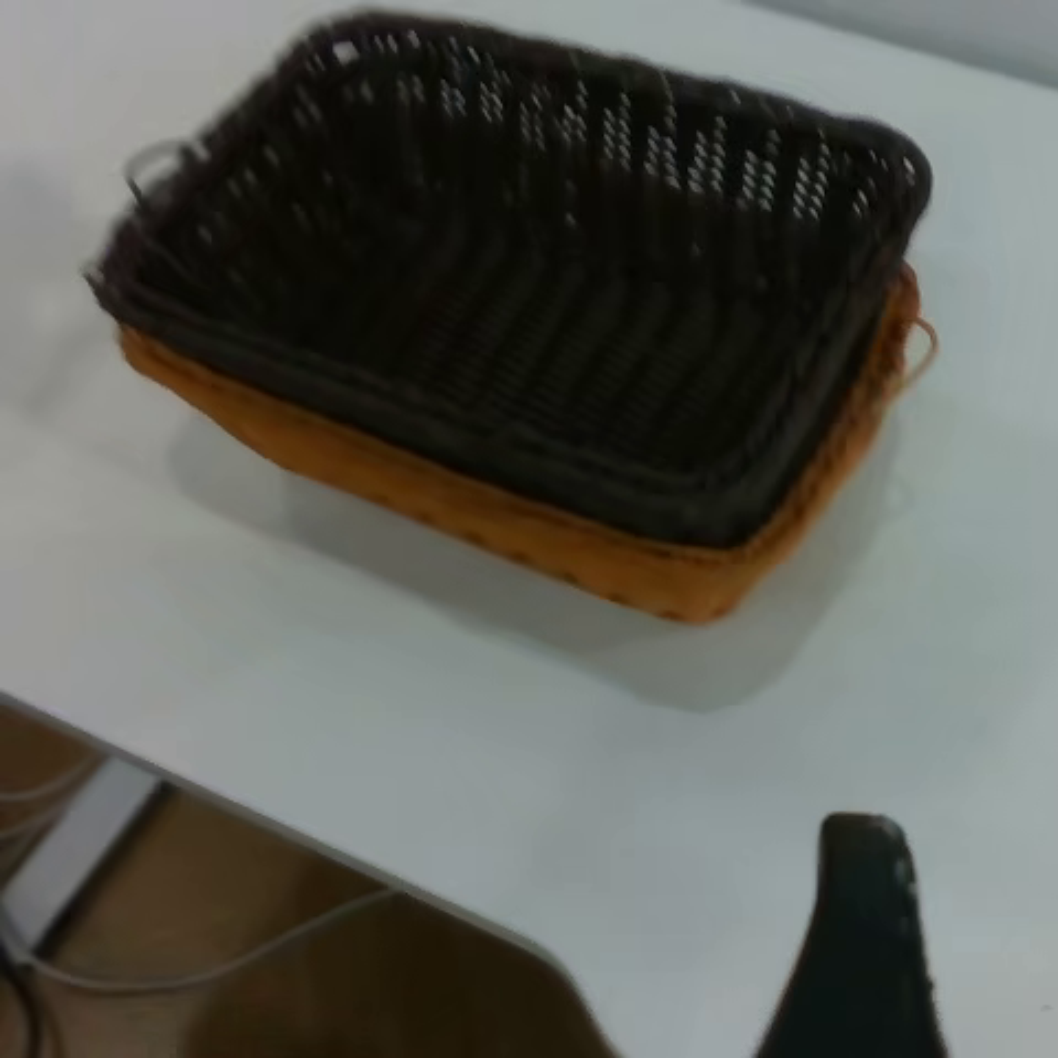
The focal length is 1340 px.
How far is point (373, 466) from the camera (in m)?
0.547
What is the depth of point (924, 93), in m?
0.737
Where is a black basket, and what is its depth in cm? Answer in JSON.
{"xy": [530, 265], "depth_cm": 65.7}
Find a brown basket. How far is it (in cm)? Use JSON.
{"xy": [598, 552], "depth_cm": 51.7}
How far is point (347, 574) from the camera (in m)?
0.576
